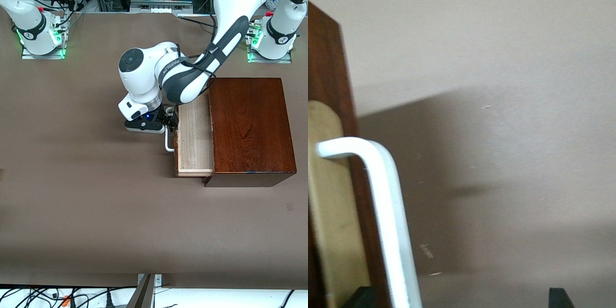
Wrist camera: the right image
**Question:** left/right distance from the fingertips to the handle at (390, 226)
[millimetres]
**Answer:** Left by 31mm

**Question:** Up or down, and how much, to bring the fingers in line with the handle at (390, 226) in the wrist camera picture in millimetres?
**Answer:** Up by 44mm

